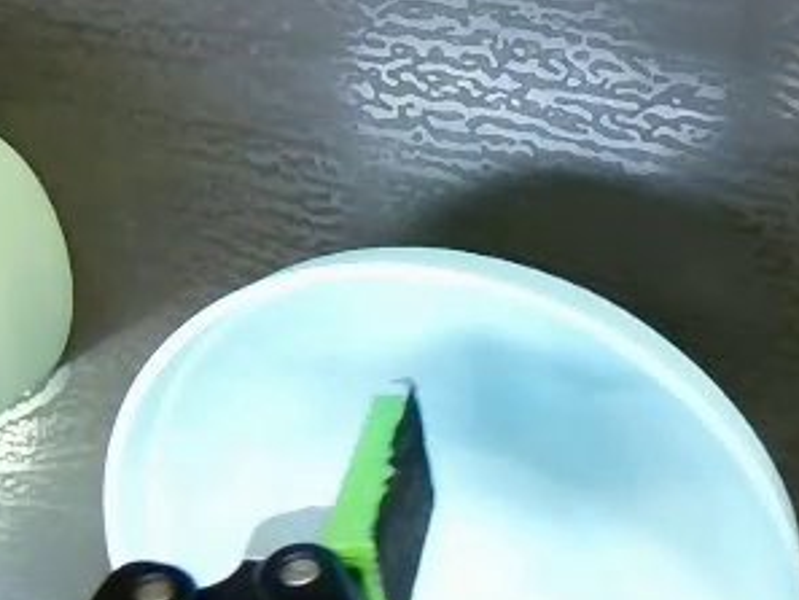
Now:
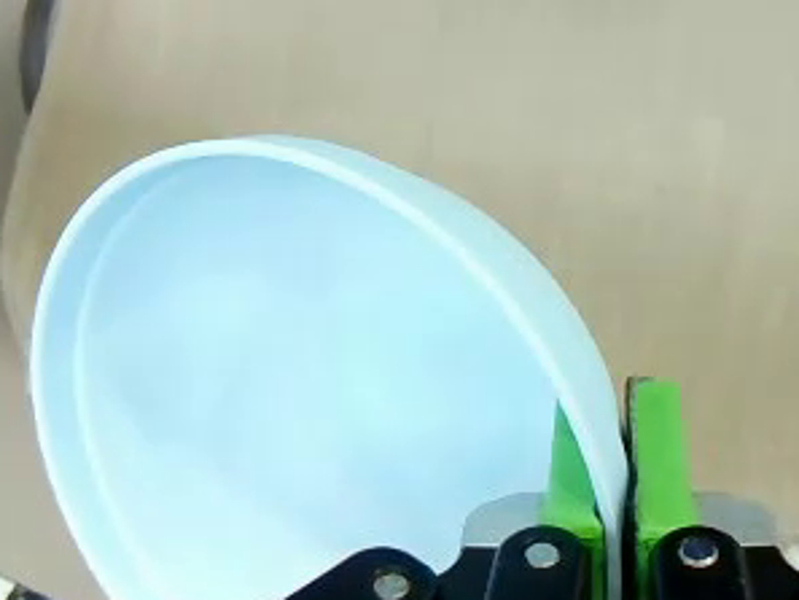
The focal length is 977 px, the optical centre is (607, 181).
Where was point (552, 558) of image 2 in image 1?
on the gripper
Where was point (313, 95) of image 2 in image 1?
[16, 426]
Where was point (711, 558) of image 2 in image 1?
on the gripper
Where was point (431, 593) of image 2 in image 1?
on the gripper
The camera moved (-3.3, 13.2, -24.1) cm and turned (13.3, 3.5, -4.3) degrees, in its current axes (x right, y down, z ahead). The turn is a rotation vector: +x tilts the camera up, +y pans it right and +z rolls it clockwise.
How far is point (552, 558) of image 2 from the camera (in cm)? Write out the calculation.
In image 1: it moves with the camera, so can't triangulate
Depth by eye ≈ 10.6 cm
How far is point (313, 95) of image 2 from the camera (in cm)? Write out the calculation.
In image 1: (16, 426)
Lens distortion: too large to triangulate
Depth by eye ≈ 41.9 cm
